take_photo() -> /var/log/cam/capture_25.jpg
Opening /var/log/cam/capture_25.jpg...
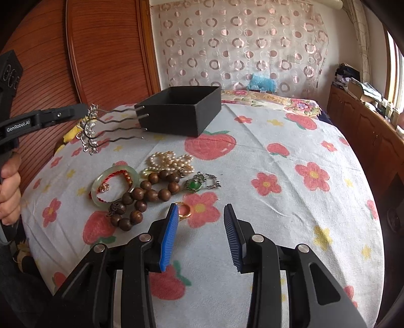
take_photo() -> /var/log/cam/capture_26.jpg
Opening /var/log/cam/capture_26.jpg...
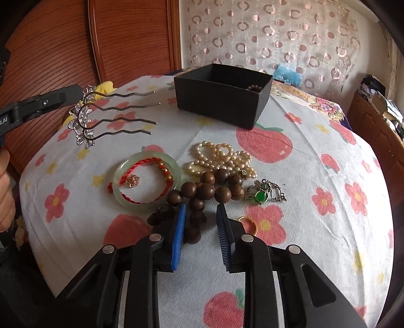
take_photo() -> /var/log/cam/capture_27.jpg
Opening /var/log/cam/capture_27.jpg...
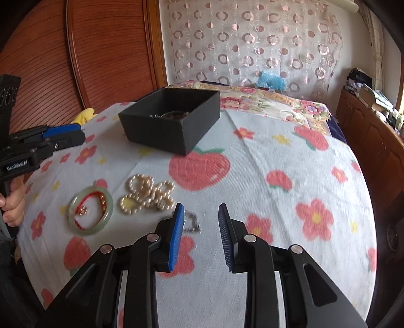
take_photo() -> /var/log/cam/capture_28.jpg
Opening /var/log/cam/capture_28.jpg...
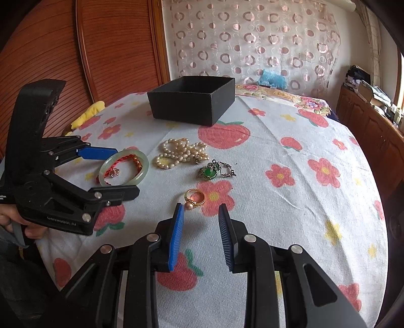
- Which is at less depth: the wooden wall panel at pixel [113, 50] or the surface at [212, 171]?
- The surface at [212, 171] is closer.
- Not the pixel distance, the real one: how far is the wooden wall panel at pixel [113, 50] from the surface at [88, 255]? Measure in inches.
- About 46.5 inches.
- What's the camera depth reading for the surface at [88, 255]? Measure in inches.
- 4.2 inches, roughly.
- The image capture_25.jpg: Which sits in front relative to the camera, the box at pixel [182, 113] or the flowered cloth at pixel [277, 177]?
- The flowered cloth is closer.
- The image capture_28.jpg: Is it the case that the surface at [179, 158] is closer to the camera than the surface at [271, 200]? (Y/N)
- N
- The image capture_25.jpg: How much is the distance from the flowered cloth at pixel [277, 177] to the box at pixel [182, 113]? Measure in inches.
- It's about 6.5 inches.
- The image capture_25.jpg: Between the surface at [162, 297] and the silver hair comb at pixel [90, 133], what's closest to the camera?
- The surface at [162, 297] is closest.
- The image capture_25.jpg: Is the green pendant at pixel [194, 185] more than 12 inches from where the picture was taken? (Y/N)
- N
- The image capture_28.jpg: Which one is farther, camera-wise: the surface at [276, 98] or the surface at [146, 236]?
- The surface at [276, 98].
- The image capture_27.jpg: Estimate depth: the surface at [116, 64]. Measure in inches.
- It's about 30.9 inches away.
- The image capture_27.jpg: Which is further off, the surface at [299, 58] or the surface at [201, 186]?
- the surface at [299, 58]
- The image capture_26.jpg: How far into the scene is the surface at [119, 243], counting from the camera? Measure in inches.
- 4.3 inches.
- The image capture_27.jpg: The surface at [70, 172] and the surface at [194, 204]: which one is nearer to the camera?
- Looks like the surface at [194, 204].
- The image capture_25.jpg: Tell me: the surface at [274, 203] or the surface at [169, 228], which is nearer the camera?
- The surface at [169, 228] is nearer.
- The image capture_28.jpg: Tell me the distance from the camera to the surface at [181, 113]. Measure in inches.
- Depth: 9.8 inches.
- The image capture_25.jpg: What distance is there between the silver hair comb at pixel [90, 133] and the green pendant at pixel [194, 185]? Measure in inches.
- Best guess: 5.9 inches.
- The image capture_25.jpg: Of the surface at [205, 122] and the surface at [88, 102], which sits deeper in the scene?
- the surface at [88, 102]
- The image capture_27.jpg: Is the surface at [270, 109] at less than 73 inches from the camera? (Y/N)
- Y
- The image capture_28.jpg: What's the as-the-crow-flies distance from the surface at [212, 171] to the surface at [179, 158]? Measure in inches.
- Estimated: 1.9 inches.
